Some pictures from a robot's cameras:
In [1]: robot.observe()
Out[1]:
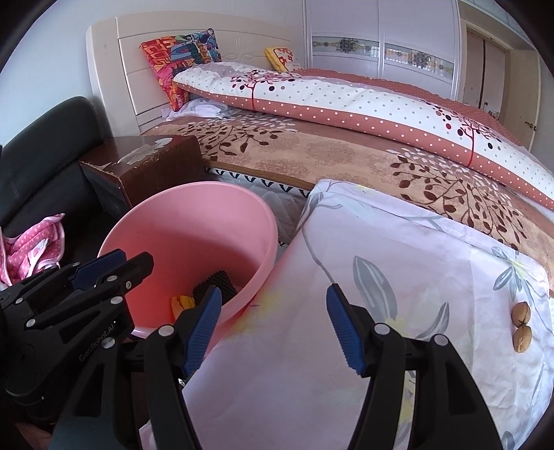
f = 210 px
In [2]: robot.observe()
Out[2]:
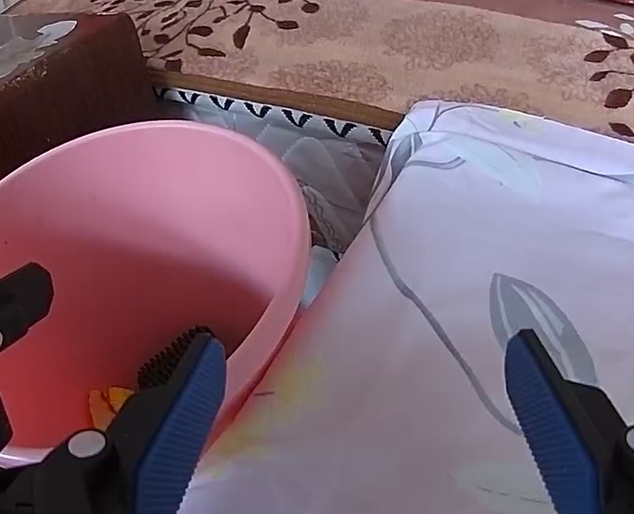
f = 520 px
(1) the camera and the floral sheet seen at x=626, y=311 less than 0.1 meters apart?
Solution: no
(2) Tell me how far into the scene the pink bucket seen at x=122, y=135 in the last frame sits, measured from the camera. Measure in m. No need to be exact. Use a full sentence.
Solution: The pink bucket seen at x=122, y=135 in the last frame appears at a camera distance of 0.31 meters.
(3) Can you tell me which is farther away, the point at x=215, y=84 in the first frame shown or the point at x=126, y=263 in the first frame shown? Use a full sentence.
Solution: Out of the point at x=215, y=84 in the first frame shown and the point at x=126, y=263 in the first frame shown, the one further from the camera is the point at x=215, y=84 in the first frame shown.
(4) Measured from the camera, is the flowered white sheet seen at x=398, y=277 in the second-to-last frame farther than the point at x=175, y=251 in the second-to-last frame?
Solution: no
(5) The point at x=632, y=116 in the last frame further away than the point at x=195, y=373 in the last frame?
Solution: yes
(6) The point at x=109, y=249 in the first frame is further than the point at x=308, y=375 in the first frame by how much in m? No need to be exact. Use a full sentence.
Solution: The distance from the camera to the point at x=109, y=249 in the first frame exceeds that to the point at x=308, y=375 in the first frame by 0.07 meters.
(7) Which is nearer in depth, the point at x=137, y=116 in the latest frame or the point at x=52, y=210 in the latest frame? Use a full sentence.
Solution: Between the point at x=137, y=116 in the latest frame and the point at x=52, y=210 in the latest frame, the one that comes first in depth is the point at x=52, y=210 in the latest frame.
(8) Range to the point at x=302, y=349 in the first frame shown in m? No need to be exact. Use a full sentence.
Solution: From the lens, the point at x=302, y=349 in the first frame shown is about 0.16 meters away.
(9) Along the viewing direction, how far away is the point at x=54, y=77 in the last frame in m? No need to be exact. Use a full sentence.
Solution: The distance from the camera to the point at x=54, y=77 in the last frame is 0.34 meters.
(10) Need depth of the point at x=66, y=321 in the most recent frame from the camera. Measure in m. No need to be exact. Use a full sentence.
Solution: Seen from the camera, the point at x=66, y=321 in the most recent frame lies at a depth of 0.34 meters.
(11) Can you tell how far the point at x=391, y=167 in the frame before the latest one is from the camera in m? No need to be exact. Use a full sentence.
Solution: Looking through the camera, the point at x=391, y=167 in the frame before the latest one is about 0.35 meters away.
